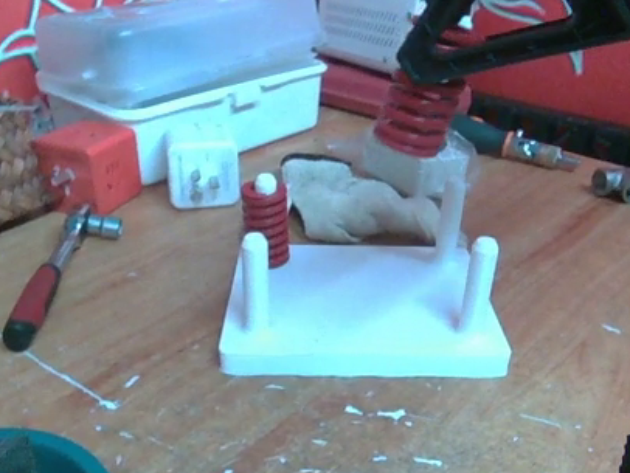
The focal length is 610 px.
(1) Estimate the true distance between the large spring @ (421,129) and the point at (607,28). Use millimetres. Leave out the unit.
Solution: 74
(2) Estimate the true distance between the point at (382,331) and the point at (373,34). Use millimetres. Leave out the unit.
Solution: 493
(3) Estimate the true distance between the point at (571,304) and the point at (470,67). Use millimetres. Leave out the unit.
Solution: 239
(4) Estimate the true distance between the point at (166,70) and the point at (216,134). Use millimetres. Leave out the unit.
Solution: 75
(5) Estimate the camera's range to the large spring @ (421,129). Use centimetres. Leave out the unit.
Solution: 23.6
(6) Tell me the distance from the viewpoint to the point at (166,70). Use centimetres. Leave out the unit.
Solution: 52.0
